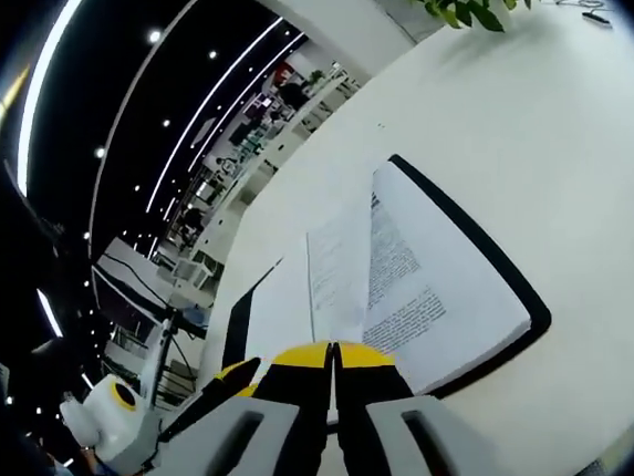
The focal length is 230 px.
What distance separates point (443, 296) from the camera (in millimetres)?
153

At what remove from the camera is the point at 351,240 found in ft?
0.95

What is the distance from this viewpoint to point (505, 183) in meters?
0.16

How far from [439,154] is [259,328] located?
0.38 meters

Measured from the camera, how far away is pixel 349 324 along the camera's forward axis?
212 mm

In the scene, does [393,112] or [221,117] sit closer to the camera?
[393,112]

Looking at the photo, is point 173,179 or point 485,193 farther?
point 173,179

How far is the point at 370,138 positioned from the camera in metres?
0.46

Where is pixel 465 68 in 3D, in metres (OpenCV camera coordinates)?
(0.302, -0.359, 0.315)

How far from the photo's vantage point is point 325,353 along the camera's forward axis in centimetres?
9.2

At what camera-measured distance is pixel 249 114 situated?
445.6 centimetres

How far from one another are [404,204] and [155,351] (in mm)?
634

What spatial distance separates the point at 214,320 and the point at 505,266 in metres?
0.69

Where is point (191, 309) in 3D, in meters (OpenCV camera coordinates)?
(-2.206, 1.232, 3.542)

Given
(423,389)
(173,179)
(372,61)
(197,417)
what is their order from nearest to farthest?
(423,389)
(197,417)
(372,61)
(173,179)

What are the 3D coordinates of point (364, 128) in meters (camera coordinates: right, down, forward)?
(0.113, -0.267, 0.518)

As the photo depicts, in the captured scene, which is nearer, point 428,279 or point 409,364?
point 409,364

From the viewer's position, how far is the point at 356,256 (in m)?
0.26

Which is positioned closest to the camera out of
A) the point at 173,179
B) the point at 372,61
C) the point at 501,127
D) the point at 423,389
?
the point at 423,389

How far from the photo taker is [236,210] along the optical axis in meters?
2.69

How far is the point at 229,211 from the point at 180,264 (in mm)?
1201

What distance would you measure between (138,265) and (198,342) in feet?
10.80

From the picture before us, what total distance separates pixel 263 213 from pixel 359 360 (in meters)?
0.76
